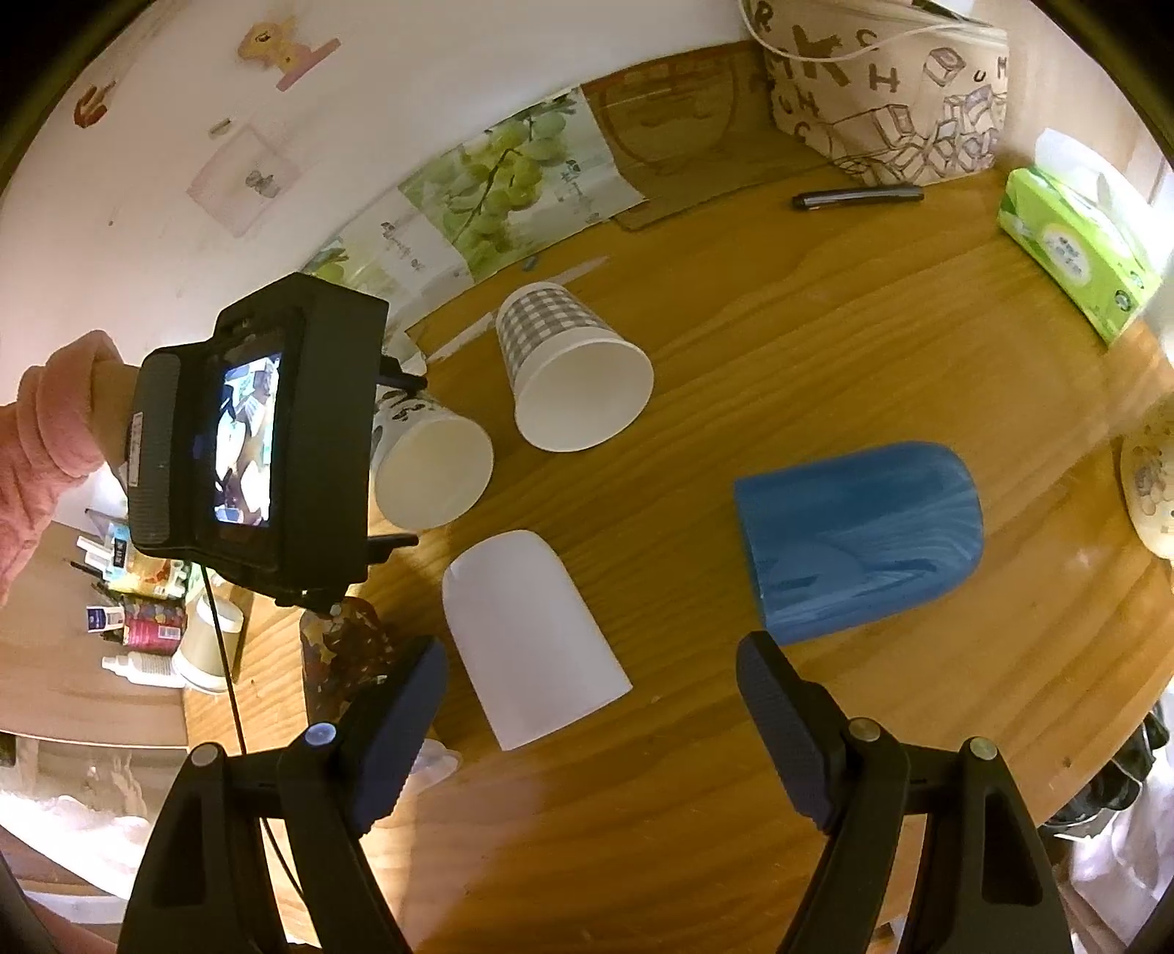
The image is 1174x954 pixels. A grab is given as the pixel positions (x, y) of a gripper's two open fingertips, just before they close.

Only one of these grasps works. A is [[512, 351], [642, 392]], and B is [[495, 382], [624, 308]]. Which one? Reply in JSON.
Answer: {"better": "B", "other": "slips"}

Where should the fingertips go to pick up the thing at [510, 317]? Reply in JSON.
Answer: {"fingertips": [[500, 384], [617, 310]]}

